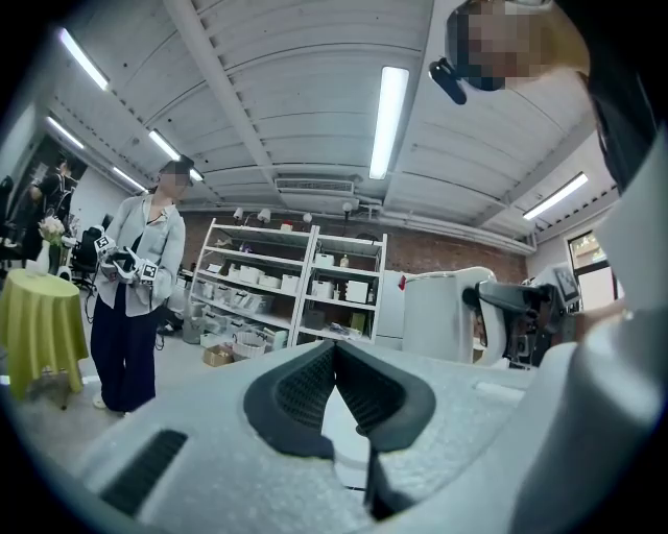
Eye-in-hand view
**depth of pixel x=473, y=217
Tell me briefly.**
About 8.1 feet.

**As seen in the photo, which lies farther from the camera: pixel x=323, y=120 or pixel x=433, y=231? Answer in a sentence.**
I'd go with pixel x=433, y=231.

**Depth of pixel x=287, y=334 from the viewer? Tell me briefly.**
Roughly 6.2 feet.

